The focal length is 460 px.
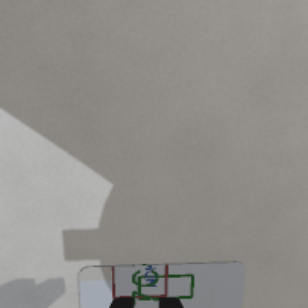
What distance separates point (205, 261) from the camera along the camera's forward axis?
0.146 meters

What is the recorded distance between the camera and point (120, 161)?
0.133 m

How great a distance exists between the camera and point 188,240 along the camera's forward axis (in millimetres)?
143

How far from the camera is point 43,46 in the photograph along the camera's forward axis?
122mm
